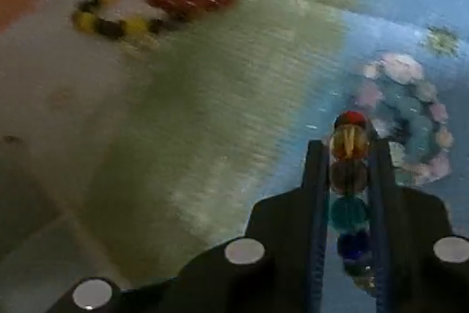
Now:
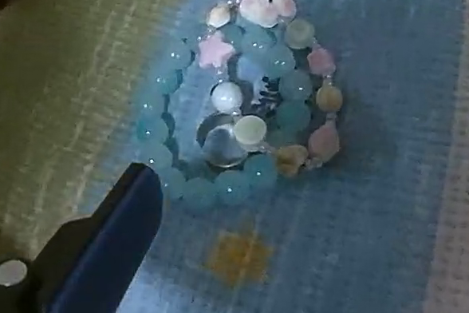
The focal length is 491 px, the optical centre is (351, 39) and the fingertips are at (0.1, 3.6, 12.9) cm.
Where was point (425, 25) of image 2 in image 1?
out of view
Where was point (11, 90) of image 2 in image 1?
[182, 99]
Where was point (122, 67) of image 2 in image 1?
[286, 96]
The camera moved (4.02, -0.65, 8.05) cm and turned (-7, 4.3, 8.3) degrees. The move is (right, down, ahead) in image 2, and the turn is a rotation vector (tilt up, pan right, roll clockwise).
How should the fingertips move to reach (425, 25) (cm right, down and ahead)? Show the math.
Match in image 1: out of view, so can't triangulate
Estimated depth ≈ 18.4 cm
Right of the camera = (x − centre x) × depth ÷ focal length = (425 − 351) × 18.4 ÷ 491 = 2.8 cm
Down from the camera = (y − centre y) × depth ÷ focal length = (25 − 39) × 18.4 ÷ 491 = -0.5 cm
From the fingertips = (right, down, depth) − fingertips = (2.8, -0.5, 18.4) − (0.1, 3.6, 12.9) = (2.7, -4.1, 5.5) cm
Would closing now pinch that exact spot? no
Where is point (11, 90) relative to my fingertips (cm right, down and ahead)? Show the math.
Match in image 1: (182, 99)
Lens distortion: too large to triangulate
Estimated depth ≈ 17.5 cm
Right of the camera ≈ -14.8 cm
Down from the camera ≈ 2.2 cm
From the fingertips = (right, down, depth) − fingertips = (-14.8, 2.2, 17.5) − (0.1, 3.6, 12.9) = (-14.9, -1.4, 4.6) cm
Would closing now pinch that exact spot? no
